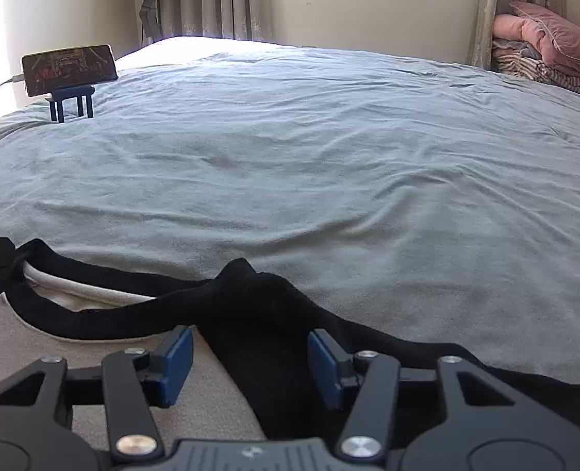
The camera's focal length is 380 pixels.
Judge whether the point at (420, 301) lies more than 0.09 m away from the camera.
Yes

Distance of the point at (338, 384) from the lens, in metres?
0.094 m

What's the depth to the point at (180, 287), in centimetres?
20.3 cm

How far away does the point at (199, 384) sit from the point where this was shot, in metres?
0.156 m

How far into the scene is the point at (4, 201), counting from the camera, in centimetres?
28.6 cm

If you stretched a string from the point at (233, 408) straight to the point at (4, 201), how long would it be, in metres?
0.299 m

